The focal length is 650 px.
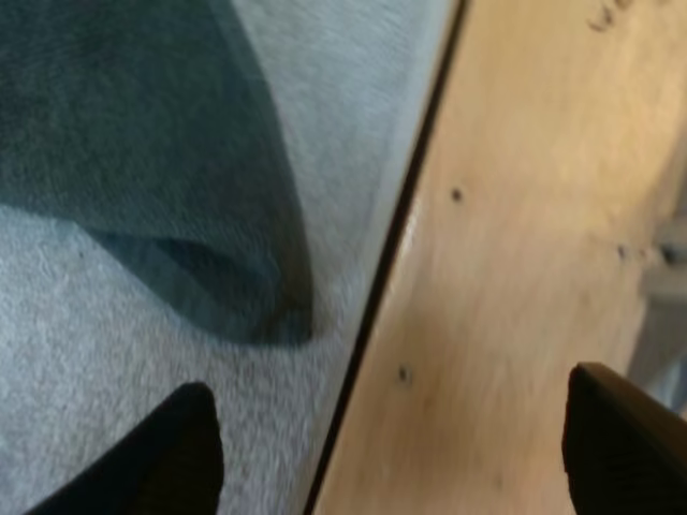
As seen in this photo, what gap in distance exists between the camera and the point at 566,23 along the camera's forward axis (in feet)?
0.698

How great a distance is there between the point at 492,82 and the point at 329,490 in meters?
0.138

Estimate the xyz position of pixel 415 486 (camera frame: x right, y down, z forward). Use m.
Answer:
(0.018, 0.068, 0.205)

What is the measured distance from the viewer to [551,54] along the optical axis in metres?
0.212

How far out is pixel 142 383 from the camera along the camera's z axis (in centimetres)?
19.4

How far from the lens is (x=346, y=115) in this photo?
0.202 meters

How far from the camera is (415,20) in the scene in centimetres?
20.6

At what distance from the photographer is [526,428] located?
211 mm

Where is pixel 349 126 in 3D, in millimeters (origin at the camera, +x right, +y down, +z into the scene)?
(-2, -44, 202)

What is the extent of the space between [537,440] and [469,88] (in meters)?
0.115

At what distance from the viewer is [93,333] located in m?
0.193

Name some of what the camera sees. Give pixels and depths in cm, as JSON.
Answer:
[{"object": "table", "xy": [515, 215], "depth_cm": 20.9}]

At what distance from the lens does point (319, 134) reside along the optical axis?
201 millimetres

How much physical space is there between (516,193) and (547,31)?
5.3cm

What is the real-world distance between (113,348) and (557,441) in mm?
142
